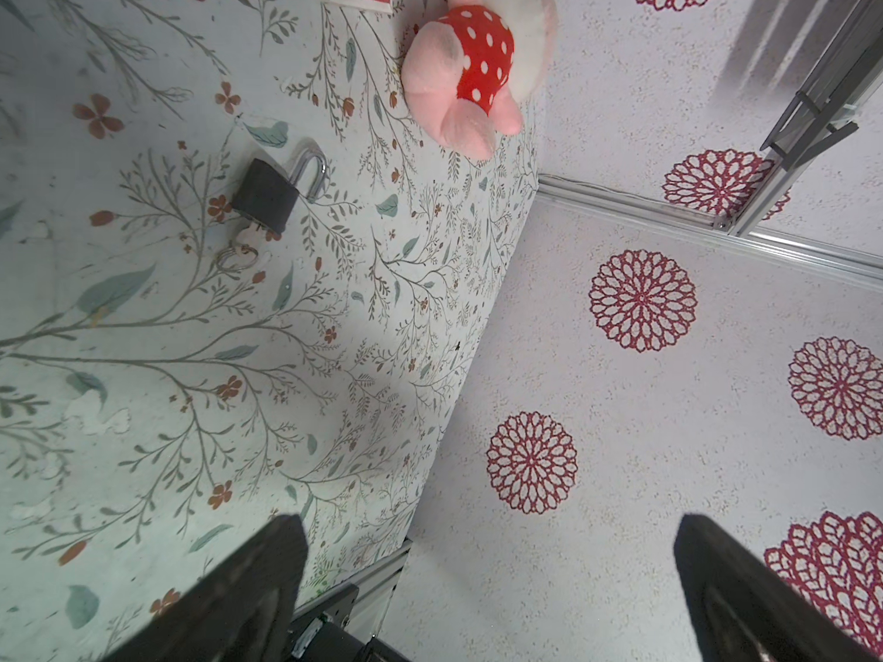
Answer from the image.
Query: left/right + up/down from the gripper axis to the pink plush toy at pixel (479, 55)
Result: left 0.5 cm, then up 11.7 cm
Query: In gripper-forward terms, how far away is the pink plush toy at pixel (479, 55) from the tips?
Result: 28.5 cm
